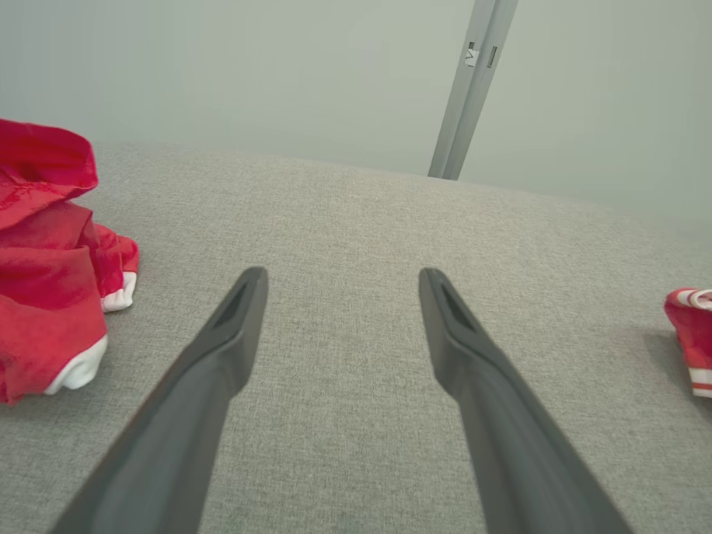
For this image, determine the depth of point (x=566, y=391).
0.223 metres.
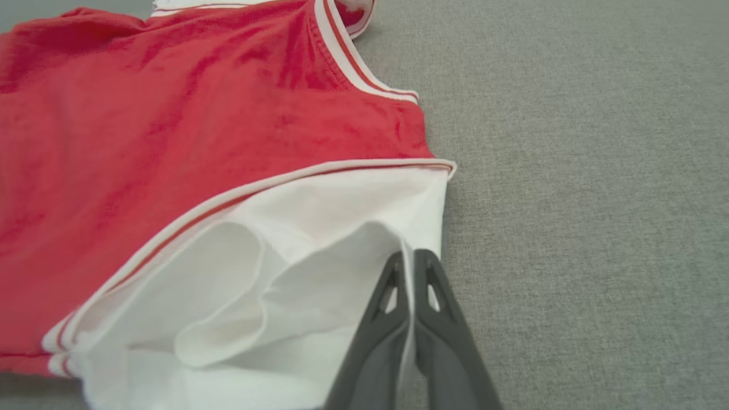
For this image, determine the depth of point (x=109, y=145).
0.229 metres.
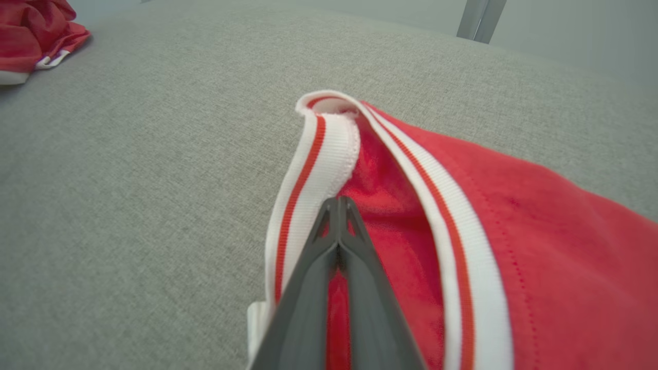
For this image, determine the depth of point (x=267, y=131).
0.186 metres.
